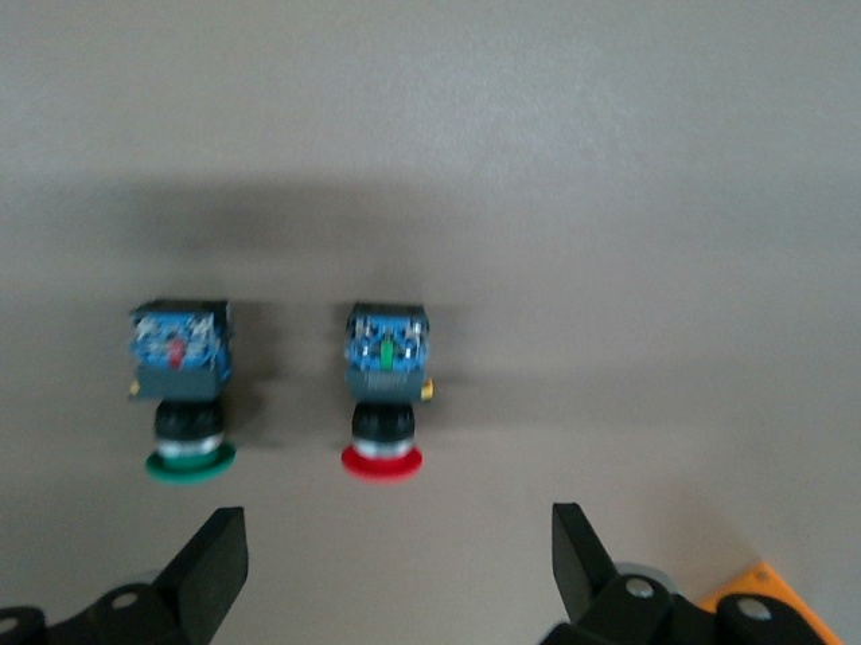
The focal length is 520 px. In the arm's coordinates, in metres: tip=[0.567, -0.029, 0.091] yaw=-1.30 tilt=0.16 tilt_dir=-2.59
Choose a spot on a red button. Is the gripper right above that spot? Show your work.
Red button: at (382, 465)
Going straight down, the gripper lands at: (400, 412)
Error right in the picture ~ -0.008 m
Error up in the picture ~ -0.027 m
Picture right, in the arm's axes = (cos(yaw), sin(yaw)) = (cos(-1.30), sin(-1.30)) = (0.267, -0.964)
Picture up, in the arm's axes = (-sin(yaw), cos(yaw)) = (0.964, 0.267)
Move = error right * picture right + error up * picture up = -0.008 * (0.267, -0.964) + (-0.027) * (0.964, 0.267) = (-0.028, 0.001) m
New position = tip + move = (0.567, -0.029) + (-0.028, 0.001) = (0.539, -0.028) m
Length of the move = sqrt((-0.028)**2 + 0.001**2) = 0.028 m
Lined up (within 0.02 m)? 0.028 >= 0.02, so no
